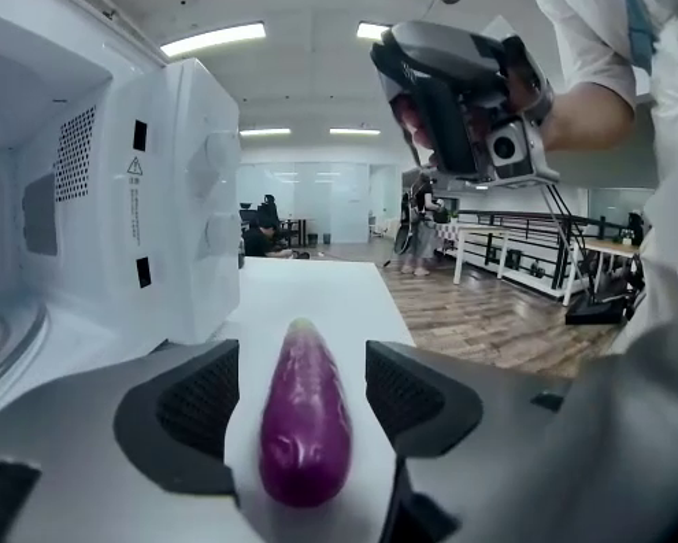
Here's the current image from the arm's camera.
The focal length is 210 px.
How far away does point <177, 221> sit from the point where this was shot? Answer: approx. 0.4 feet
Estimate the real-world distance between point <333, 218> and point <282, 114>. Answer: approx. 9.9 feet
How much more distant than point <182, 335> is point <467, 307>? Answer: approx. 6.2 feet
